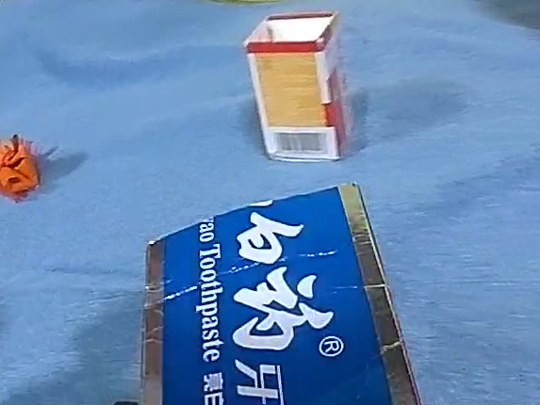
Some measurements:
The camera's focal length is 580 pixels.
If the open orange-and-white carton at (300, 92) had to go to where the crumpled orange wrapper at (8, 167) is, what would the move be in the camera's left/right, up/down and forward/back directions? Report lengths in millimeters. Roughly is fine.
Left 217 millimeters, down 25 millimeters, forward 81 millimeters.

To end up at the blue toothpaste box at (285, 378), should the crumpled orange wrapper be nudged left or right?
Right.

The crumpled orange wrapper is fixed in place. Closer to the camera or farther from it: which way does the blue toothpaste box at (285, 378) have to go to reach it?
Farther.

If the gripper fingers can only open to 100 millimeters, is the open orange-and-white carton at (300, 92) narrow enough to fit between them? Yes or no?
Yes.

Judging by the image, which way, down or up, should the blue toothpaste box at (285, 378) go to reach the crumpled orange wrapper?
Up.

